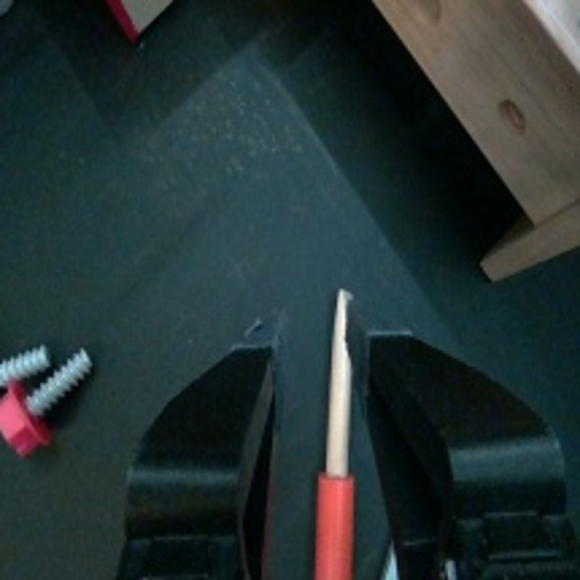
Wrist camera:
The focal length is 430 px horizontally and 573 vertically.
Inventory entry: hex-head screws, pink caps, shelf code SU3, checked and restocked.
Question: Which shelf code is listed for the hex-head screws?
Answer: SU3

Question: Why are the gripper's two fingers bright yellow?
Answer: They aren't yellow; they're black.

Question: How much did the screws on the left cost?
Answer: The photo can't show what the screws cost.

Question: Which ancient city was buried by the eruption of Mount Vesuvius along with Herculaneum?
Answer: Pompeii

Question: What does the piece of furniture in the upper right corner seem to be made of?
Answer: Wood

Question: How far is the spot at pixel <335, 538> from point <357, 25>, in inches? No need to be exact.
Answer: 9

